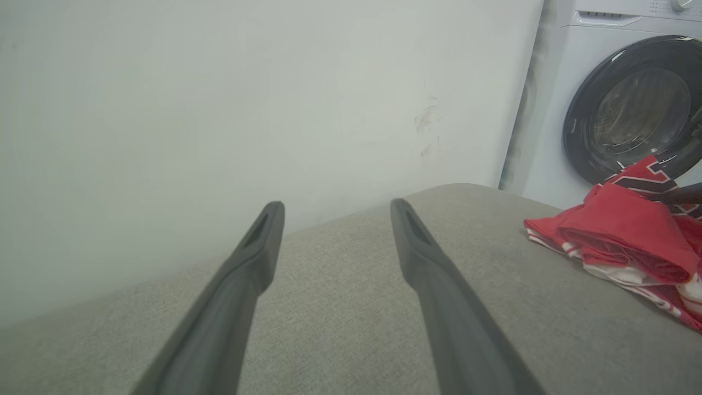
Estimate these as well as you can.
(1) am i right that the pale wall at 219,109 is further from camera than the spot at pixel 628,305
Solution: Yes.
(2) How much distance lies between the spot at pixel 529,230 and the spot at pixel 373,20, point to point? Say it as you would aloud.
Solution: Forty-eight centimetres.
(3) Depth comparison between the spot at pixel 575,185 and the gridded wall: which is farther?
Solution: No gridded wall visible.
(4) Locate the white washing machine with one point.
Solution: 613,99
